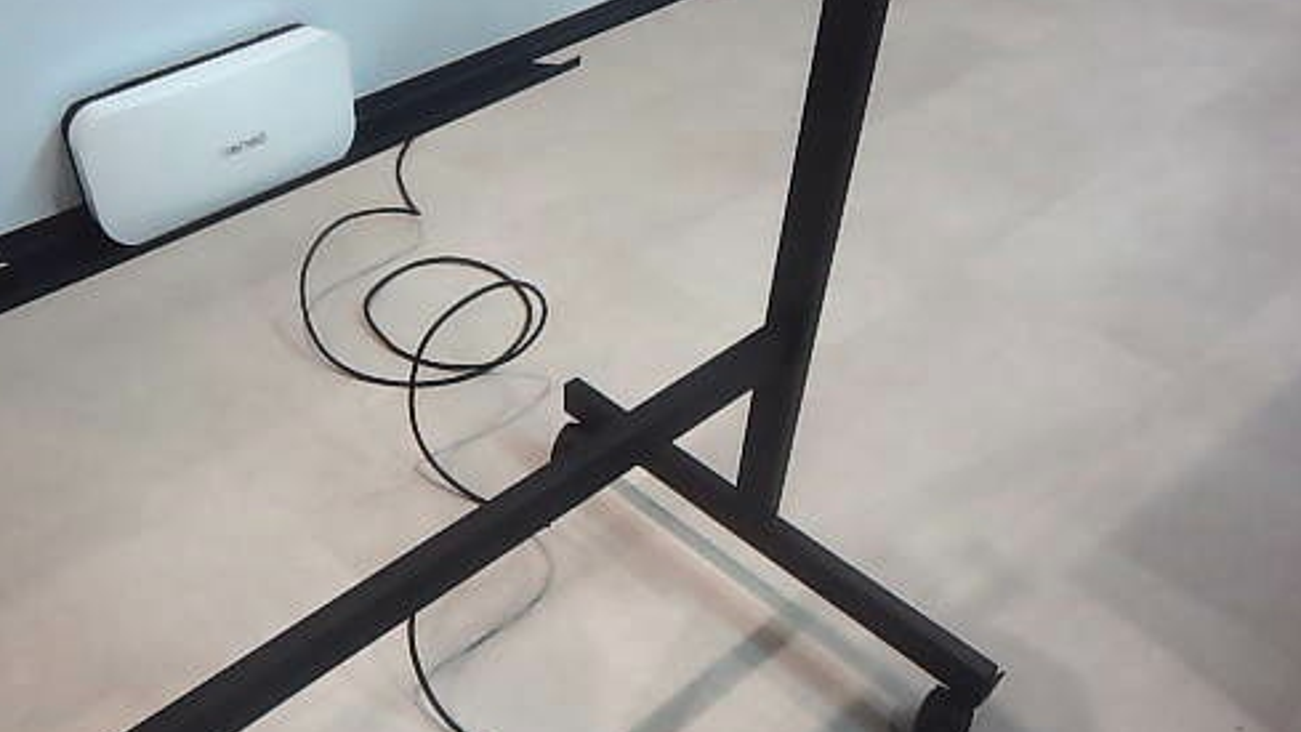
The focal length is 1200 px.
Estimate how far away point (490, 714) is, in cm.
113.9
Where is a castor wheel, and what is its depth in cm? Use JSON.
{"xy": [943, 722], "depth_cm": 106.4}
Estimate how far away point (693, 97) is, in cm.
200.4
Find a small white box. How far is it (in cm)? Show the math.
Pixel: (174, 145)
Endpoints: (80, 184), (349, 83)
Apparent span = sqrt((349 - 80)**2 + (184 - 83)**2) = 287 px
Real span ~ 13.0 cm
Depth = focal length * real span / apparent span = 1200 * 13.0 / 287 = 54.4 cm
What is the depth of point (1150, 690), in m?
1.13
